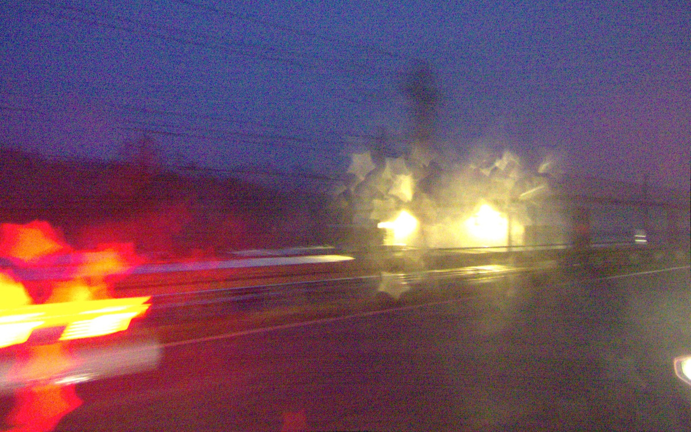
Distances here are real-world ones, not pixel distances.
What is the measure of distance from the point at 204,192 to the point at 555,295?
48251 mm

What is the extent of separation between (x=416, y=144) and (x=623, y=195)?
5446cm

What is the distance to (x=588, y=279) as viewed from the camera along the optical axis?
9604mm

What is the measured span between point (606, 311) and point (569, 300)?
0.82 meters

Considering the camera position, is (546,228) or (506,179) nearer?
(546,228)

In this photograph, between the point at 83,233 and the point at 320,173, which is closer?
the point at 83,233

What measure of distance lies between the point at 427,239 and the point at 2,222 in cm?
983

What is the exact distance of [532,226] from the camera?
151 ft

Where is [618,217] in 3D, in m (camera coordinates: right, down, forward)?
(37.73, -0.07, 49.36)

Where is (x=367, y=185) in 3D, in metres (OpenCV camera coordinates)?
(0.72, -1.17, 12.93)

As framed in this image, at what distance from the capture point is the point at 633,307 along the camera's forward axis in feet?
21.4

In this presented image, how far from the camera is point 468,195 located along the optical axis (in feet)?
177

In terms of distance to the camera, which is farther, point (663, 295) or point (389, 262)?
point (663, 295)

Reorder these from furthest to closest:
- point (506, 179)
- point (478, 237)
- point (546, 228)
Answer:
point (478, 237) > point (506, 179) > point (546, 228)

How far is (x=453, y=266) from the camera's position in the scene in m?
7.98

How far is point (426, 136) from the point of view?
10.6 meters

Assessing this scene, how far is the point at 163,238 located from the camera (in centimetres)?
193

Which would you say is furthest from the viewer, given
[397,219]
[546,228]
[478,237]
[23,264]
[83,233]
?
[397,219]

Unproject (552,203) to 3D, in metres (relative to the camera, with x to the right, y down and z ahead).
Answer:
(24.95, -1.72, 43.26)

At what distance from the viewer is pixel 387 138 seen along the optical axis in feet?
40.9

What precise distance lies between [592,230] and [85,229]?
54.8m

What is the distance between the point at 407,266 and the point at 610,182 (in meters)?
53.7

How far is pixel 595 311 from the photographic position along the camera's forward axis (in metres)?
6.30
